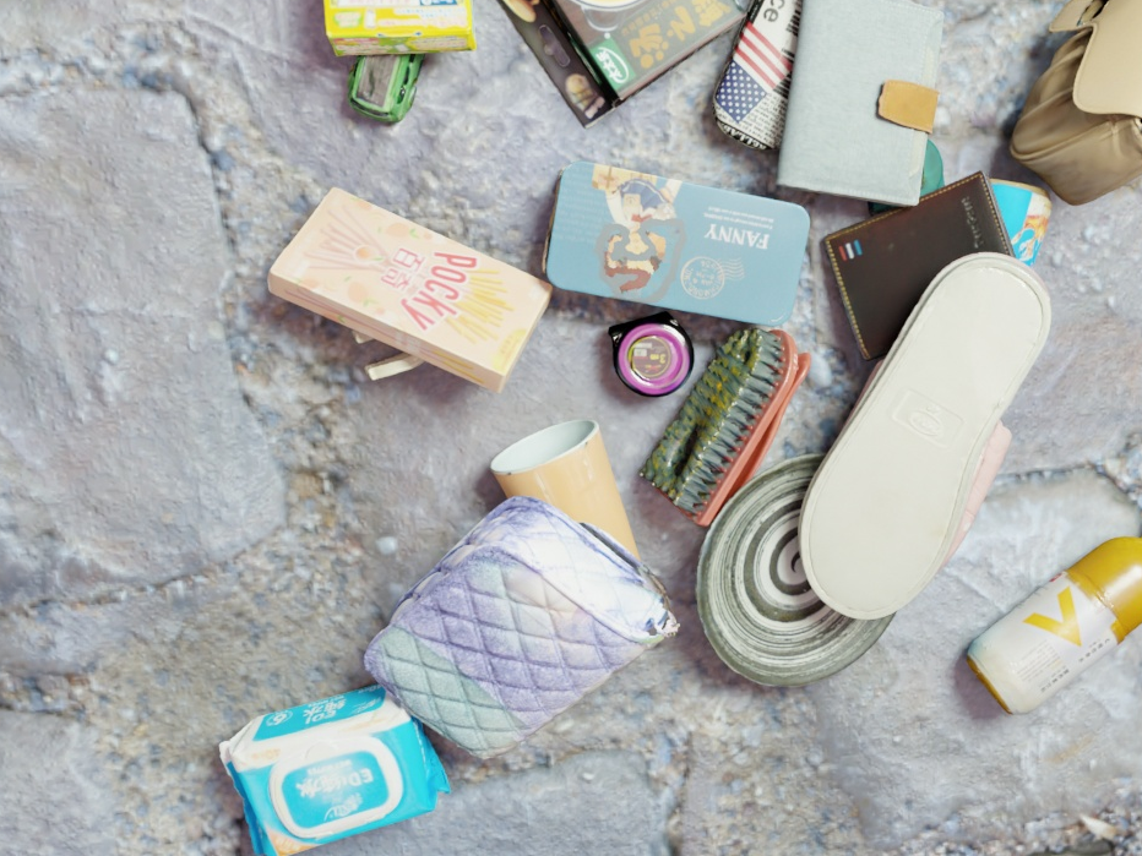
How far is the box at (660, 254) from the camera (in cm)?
76.3
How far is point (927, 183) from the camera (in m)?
0.782
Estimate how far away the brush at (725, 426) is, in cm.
79.5
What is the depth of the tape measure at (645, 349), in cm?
78.4
